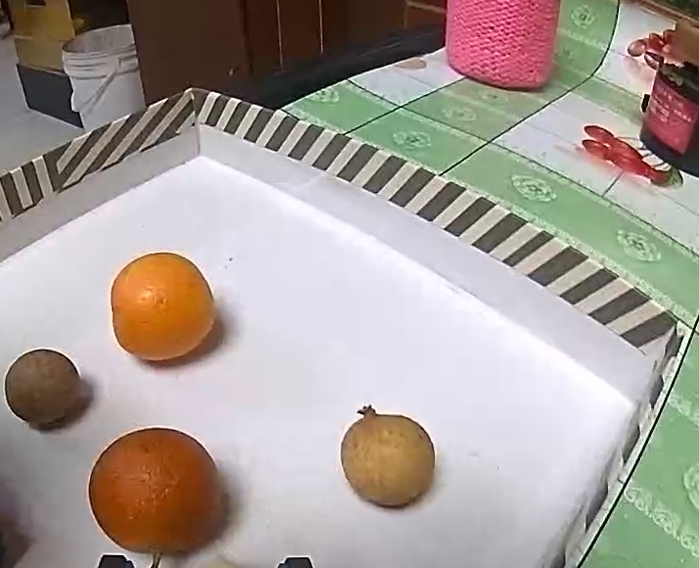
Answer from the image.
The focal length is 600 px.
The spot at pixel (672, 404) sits 7.6 inches from the camera.
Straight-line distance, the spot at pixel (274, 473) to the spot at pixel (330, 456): 0.6 inches.
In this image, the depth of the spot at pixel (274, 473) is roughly 6.1 inches.
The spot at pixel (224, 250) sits 8.9 inches from the camera.
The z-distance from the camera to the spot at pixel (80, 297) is 8.0 inches.
